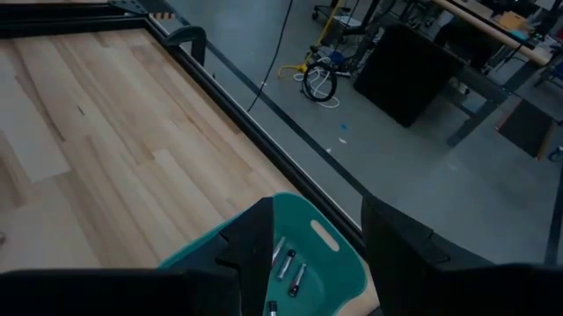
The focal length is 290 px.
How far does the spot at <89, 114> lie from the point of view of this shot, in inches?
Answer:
It's 16.9 in away.
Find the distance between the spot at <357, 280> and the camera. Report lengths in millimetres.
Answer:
That's 316 mm.
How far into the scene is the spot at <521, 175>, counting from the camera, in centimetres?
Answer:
244.9 cm or so.
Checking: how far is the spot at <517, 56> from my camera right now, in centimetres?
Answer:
Somewhere near 205.7 cm.
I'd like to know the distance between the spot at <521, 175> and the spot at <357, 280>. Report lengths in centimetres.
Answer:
I'd say 289.9 cm.
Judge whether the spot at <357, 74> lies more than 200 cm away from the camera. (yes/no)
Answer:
yes
